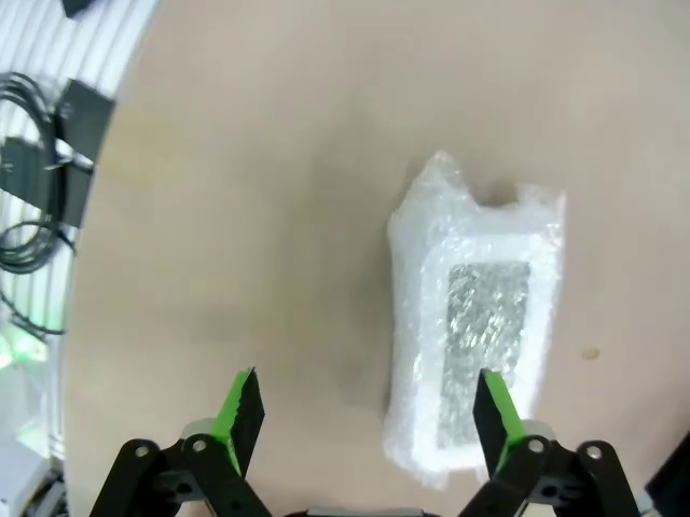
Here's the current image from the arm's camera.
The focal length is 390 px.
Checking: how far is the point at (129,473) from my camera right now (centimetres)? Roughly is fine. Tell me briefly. The camera is separated from the point at (129,473) by 8 centimetres.
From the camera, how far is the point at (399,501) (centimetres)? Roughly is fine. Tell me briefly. Looking through the camera, the point at (399,501) is about 28 centimetres away.
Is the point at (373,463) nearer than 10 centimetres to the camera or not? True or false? False
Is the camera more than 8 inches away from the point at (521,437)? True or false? False
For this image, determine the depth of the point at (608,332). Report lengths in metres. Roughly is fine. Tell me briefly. The z-distance from the camera to the point at (608,332) is 0.24 metres.
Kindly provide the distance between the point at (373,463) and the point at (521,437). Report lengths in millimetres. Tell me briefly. distance from the point at (373,463) to the point at (521,437) is roughly 198 millimetres
